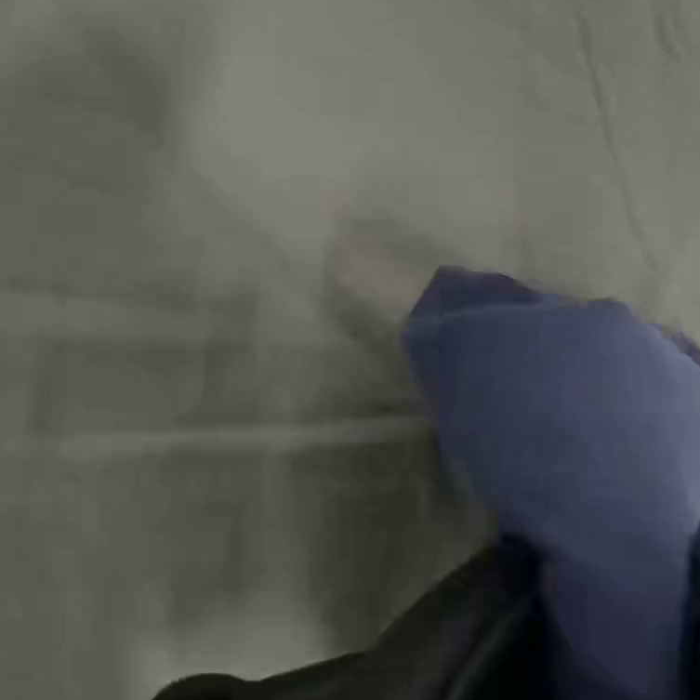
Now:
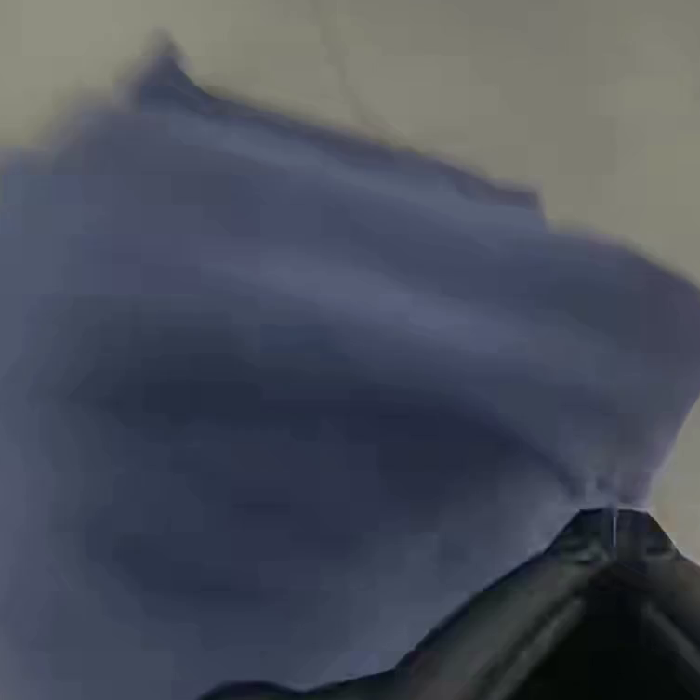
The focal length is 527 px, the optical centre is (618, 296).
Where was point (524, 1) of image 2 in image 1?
out of view
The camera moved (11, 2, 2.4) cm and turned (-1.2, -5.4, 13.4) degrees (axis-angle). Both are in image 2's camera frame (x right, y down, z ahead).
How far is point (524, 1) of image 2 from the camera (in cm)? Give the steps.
Match in image 1: out of view, so can't triangulate
Estimated depth ≈ 28.4 cm
